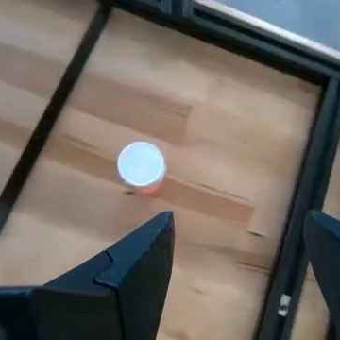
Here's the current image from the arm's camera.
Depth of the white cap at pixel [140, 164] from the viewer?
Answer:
180 mm
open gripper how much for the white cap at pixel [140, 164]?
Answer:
27 mm
